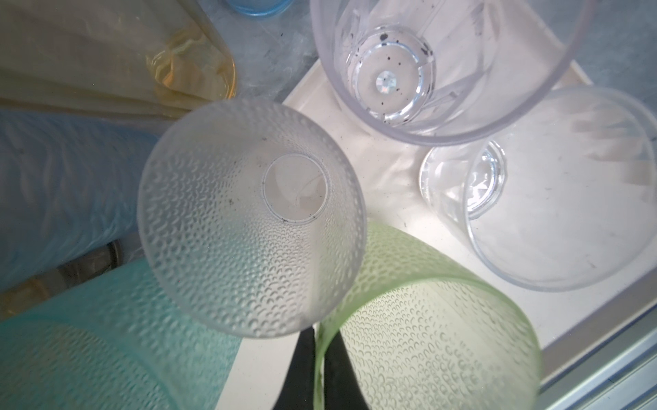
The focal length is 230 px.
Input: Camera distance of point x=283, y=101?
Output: 16.5cm
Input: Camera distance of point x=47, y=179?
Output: 8.9cm
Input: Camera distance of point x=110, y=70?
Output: 7.4cm
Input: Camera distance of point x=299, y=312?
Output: 8.4cm
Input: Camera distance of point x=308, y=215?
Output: 17.4cm
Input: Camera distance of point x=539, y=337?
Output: 17.8cm
